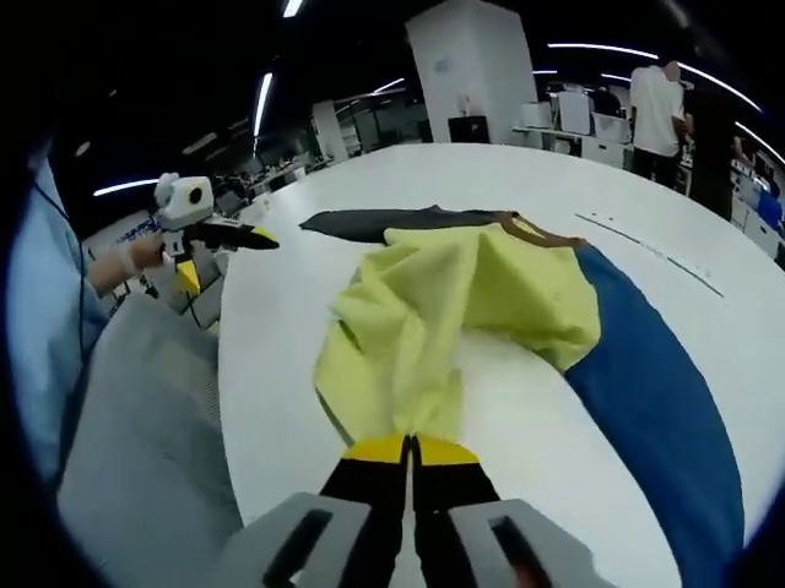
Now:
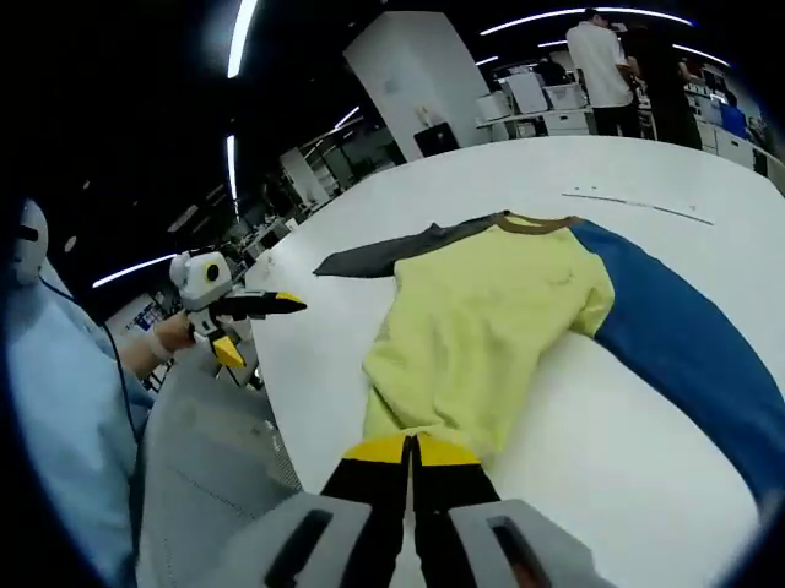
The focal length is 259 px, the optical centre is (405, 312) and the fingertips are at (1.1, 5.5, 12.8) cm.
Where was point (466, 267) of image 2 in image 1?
[453, 257]
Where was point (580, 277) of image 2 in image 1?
[568, 303]
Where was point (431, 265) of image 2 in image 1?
[420, 242]
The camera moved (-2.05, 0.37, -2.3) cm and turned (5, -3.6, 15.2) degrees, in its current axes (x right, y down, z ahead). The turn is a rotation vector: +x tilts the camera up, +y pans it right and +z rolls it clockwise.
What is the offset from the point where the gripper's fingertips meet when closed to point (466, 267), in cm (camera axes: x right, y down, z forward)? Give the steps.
Same point in image 1: (453, 257)
Lens distortion: too large to triangulate
Estimated depth ≈ 31.9 cm
Right of the camera ≈ 7.8 cm
Down from the camera ≈ -5.7 cm
From the fingertips = (right, down, depth) - fingertips = (7.8, -5.7, 31.9) - (1.1, 5.5, 12.8) = (6.7, -11.2, 19.1) cm
Between the fingers? no
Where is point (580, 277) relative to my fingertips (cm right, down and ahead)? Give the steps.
Same point in image 1: (568, 303)
Lens distortion: too large to triangulate
Estimated depth ≈ 21.2 cm
Right of the camera ≈ 17.3 cm
Down from the camera ≈ -3.5 cm
From the fingertips = (right, down, depth) - fingertips = (17.3, -3.5, 21.2) - (1.1, 5.5, 12.8) = (16.2, -9.0, 8.4) cm
Between the fingers? no
